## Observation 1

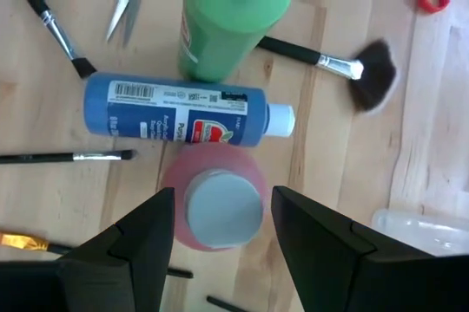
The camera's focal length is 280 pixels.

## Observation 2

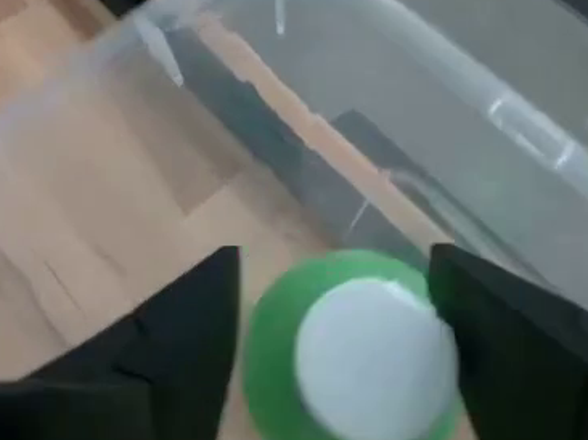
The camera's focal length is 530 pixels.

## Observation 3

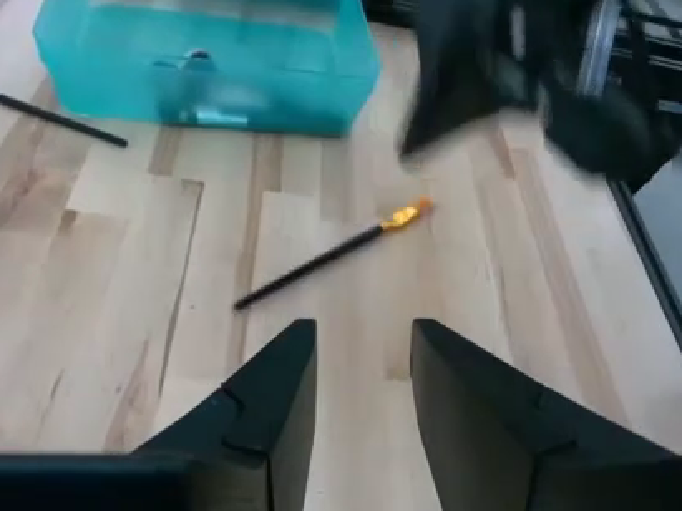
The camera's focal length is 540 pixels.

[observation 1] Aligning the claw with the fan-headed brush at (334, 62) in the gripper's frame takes 113 mm to the right and 44 mm up.
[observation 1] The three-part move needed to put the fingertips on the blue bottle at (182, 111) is 24 mm to the left, 13 mm up and 108 mm forward.
